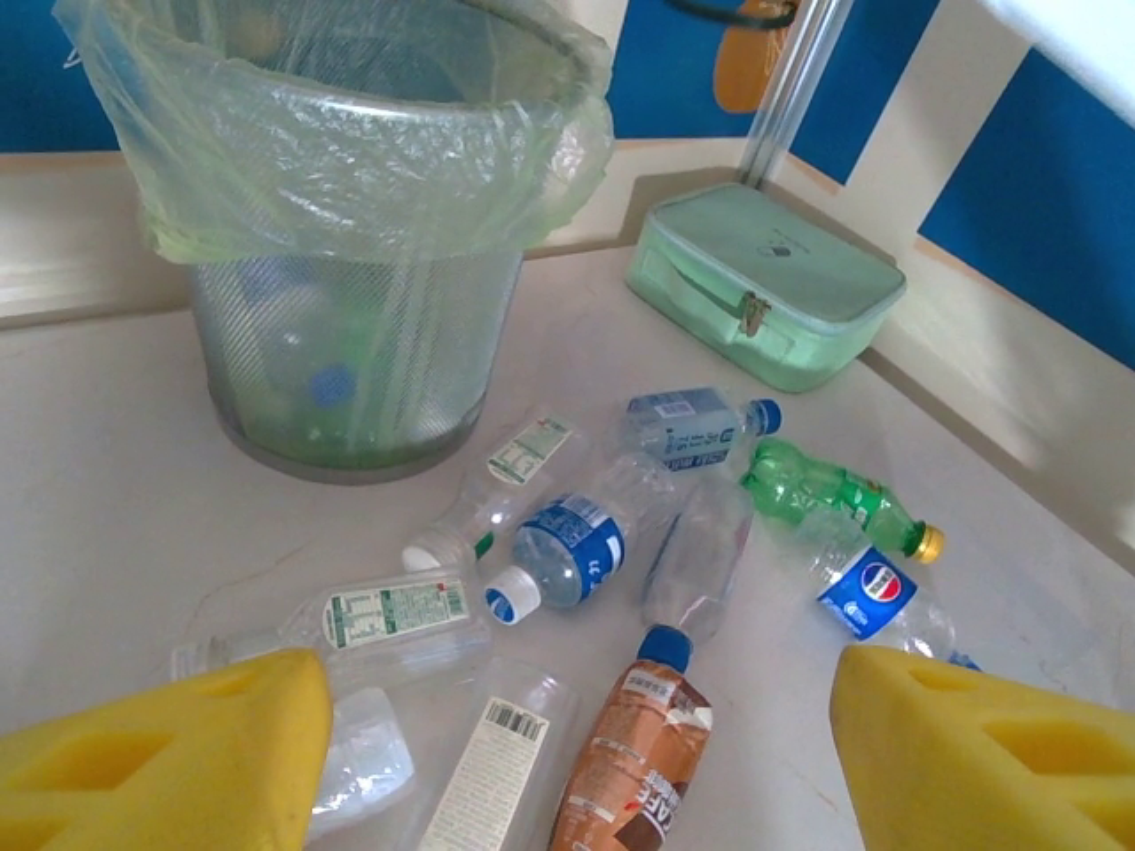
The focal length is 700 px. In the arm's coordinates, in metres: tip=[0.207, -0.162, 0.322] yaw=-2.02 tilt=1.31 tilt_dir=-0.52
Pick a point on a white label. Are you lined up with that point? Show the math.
White label: pixel (474, 814)
Going straight down, the gripper lands: below the image
Error right in the image ≈ 0.013 m
Error up in the image ≈ 0.073 m
Image right, in the arm's axes = (cos(yaw), sin(yaw)) = (cos(-2.02), sin(-2.02)) = (-0.434, -0.901)
Image up, in the arm's axes = (-sin(yaw), cos(yaw)) = (0.901, -0.434)
Move = error right × image right + error up × image up = 0.013 × (-0.434, -0.901) + 0.073 × (0.901, -0.434) = (0.060, -0.043) m
Target = tip + move = (0.207, -0.162) + (0.060, -0.043) = (0.267, -0.205) m
Distance to move = √(0.060² + (-0.043)²) = 0.074 m
Lined up (within 0.02 m)? 0.074 ≥ 0.02, so no
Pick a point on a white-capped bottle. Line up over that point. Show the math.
White-capped bottle: pixel (573, 545)
Going straight down, the gripper lands: below the image
Error right in the image ≈ 0.057 m
Error up in the image ≈ 0.231 m
Image right, in the arm's axes = (cos(yaw), sin(yaw)) = (cos(-2.02), sin(-2.02)) = (-0.434, -0.901)
Image up, in the arm's axes = (-sin(yaw), cos(yaw)) = (0.901, -0.434)
Move = error right × image right + error up × image up = 0.057 × (-0.434, -0.901) + 0.231 × (0.901, -0.434) = (0.183, -0.152) m
Target = tip + move = (0.207, -0.162) + (0.183, -0.152) = (0.390, -0.314) m
Distance to move = √(0.183² + (-0.152)²) = 0.238 m
Already lined up (within 0.02 m)? 0.238 ≥ 0.02, so no
